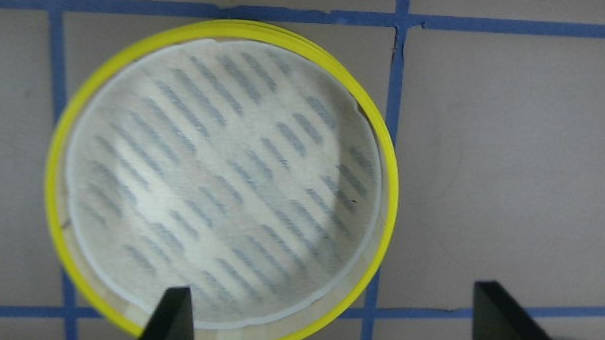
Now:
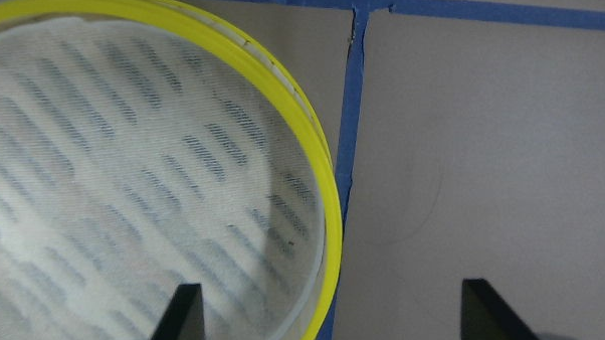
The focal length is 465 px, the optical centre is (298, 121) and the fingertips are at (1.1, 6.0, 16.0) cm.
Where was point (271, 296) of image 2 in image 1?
[339, 242]
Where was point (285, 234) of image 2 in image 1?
[350, 195]
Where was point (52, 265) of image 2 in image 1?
[175, 223]
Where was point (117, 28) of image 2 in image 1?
[233, 46]
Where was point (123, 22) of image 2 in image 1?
[241, 41]
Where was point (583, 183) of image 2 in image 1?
[568, 152]
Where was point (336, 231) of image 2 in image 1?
[394, 189]
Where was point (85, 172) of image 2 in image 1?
[204, 152]
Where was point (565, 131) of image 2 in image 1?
[553, 113]
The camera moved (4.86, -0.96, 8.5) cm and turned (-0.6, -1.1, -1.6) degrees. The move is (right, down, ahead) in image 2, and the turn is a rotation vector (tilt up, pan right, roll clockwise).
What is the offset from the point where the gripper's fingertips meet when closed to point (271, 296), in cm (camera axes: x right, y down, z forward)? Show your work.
In image 1: (339, 242)
Lens distortion: small
Corrected for the turn = (339, 242) rotated by (0.6, 1.1, 1.6) degrees = (345, 238)
Shift in x = 345 - 271 = 74 px
Pixels from centre = 345 - 298 = 47 px
Depth = (focal length * move right - pixels from centre * move ahead) / shift = (465 * 4.86 - 47 * 8.5) / 74 = (2259.9 - 399.5) / 74 = 1860.4 / 74 = 25.1 cm
Right of the camera = (x - centre x) * depth / focal length = (271 - 298) * 25.1 / 465 = -1.5 cm
Down from the camera = (y - centre y) * depth / focal length = (296 - 121) * 25.1 / 465 = 9.4 cm
Offset = (right, down, depth) - fingertips = (-1.5, 9.4, 25.1) - (1.1, 6.0, 16.0) = (-2.6, 3.4, 9.1) cm
Between the fingers? no
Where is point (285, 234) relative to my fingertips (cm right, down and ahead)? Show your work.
In image 1: (350, 195)
Lens distortion: small
Corrected for the turn = (350, 195) rotated by (0.6, 1.1, 1.6) degrees = (357, 192)
Shift in x = 357 - 285 = 72 px
Pixels from centre = 357 - 298 = 59 px
Depth = (focal length * move right - pixels from centre * move ahead) / shift = (465 * 4.86 - 59 * 8.5) / 72 = (2259.9 - 501.5) / 72 = 1758.4 / 72 = 24.4 cm
Right of the camera = (x - centre x) * depth / focal length = (285 - 298) * 24.4 / 465 = -0.7 cm
Down from the camera = (y - centre y) * depth / focal length = (234 - 121) * 24.4 / 465 = 5.9 cm
Offset = (right, down, depth) - fingertips = (-0.7, 5.9, 24.4) - (1.1, 6.0, 16.0) = (-1.8, -0.1, 8.4) cm
Between the fingers? no
